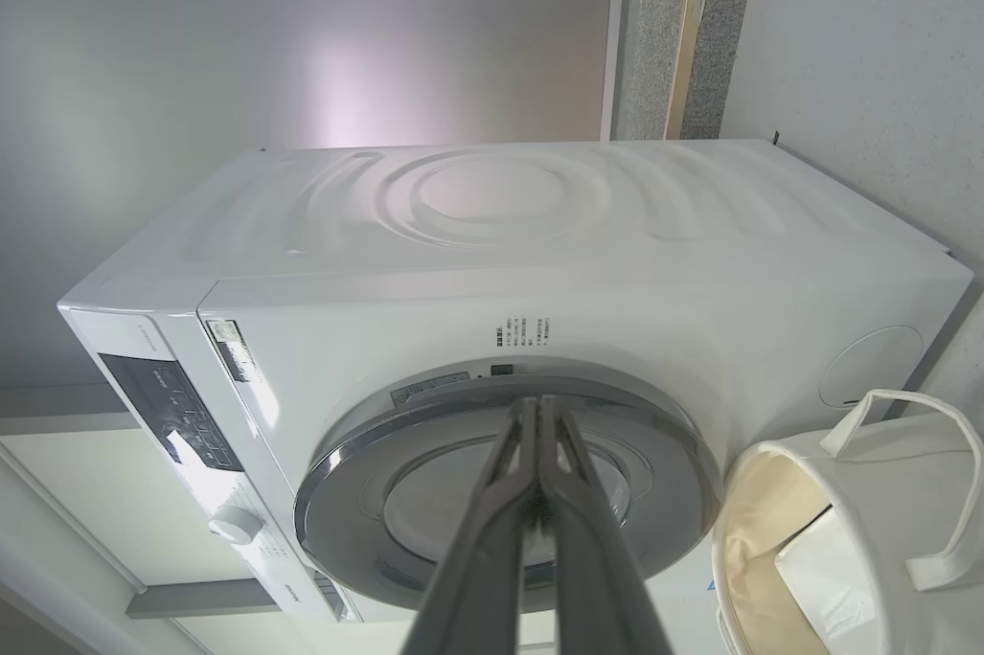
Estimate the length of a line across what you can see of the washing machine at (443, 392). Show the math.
Actual size ~ 81.6 cm
Opposite edges: (123, 397), (901, 386)
Apparent size = sqrt((901 - 123)**2 + (397 - 386)**2) = 778 px
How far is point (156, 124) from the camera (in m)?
1.088
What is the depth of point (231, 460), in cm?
51.8
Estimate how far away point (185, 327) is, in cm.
39.4
